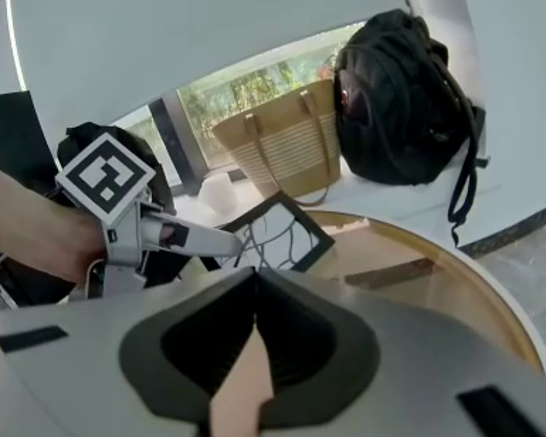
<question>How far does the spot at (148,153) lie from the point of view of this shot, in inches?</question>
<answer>I'd estimate 25.2 in.</answer>
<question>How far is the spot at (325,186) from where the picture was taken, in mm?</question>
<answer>That's 562 mm.</answer>
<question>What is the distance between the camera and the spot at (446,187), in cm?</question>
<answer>The camera is 44.5 cm from the spot at (446,187).</answer>
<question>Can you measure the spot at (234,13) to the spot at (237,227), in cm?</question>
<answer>Looks like 59.0 cm.</answer>
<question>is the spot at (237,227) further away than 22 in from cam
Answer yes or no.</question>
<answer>no</answer>
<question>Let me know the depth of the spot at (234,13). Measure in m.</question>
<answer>Around 0.411 m.</answer>
